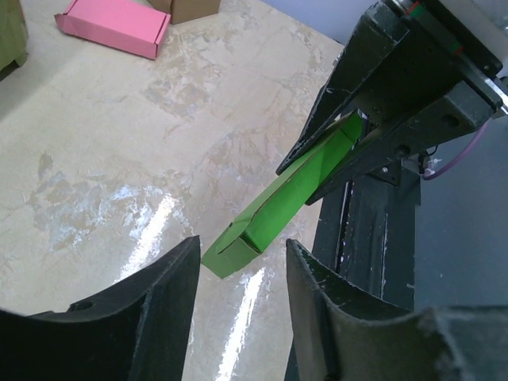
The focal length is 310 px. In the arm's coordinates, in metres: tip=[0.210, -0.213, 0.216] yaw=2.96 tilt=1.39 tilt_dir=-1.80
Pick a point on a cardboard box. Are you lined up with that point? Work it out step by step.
Cardboard box: at (13, 25)
Going straight down, the gripper lands at: (219, 276)
Offset right in the picture ≈ -0.236 m
Offset up in the picture ≈ 0.279 m
Picture right, in the arm's axes = (cos(yaw), sin(yaw)) = (cos(2.96), sin(2.96)) = (-0.984, 0.181)
Picture up, in the arm's axes = (-sin(yaw), cos(yaw)) = (-0.181, -0.984)
Move = offset right × picture right + offset up × picture up = -0.236 × (-0.984, 0.181) + 0.279 × (-0.181, -0.984) = (0.182, -0.317) m
New position = tip + move = (0.210, -0.213) + (0.182, -0.317) = (0.392, -0.530) m
Length of the move = √(0.182² + (-0.317)²) = 0.366 m
Lined up (within 0.02 m)? 0.366 ≥ 0.02, so no
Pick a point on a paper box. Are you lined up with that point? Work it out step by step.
Paper box: at (125, 25)
Going straight down, the gripper lands at: (219, 276)
Offset right in the picture ≈ -0.144 m
Offset up in the picture ≈ 0.385 m
Picture right, in the arm's axes = (cos(yaw), sin(yaw)) = (cos(2.96), sin(2.96)) = (-0.984, 0.181)
Picture up, in the arm's axes = (-sin(yaw), cos(yaw)) = (-0.181, -0.984)
Move = offset right × picture right + offset up × picture up = -0.144 × (-0.984, 0.181) + 0.385 × (-0.181, -0.984) = (0.072, -0.405) m
New position = tip + move = (0.210, -0.213) + (0.072, -0.405) = (0.282, -0.618) m
Length of the move = √(0.072² + (-0.405)²) = 0.411 m
Lined up (within 0.02 m)? 0.411 ≥ 0.02, so no
